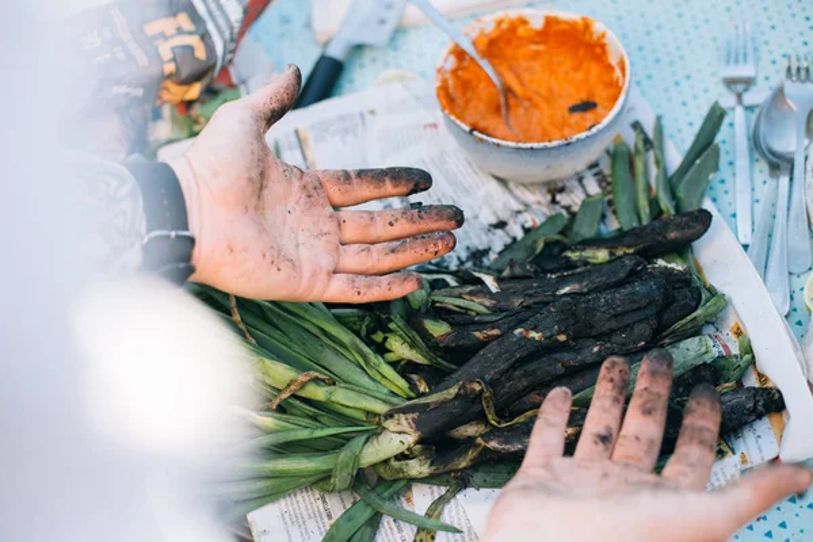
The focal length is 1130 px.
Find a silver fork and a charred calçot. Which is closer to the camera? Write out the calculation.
Silver fork: at (739, 84), depth ≈ 85.4 cm
Charred calçot: at (535, 342), depth ≈ 70.1 cm
Comparison: 70.1 < 85.4
Closer to the camera: charred calçot
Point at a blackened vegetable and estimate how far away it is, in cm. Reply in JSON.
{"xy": [563, 327], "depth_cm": 70.5}
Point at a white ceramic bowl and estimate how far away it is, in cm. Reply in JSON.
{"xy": [542, 152], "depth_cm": 78.0}
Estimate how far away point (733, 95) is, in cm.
85.8
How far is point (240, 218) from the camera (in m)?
0.690
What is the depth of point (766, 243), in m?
0.778
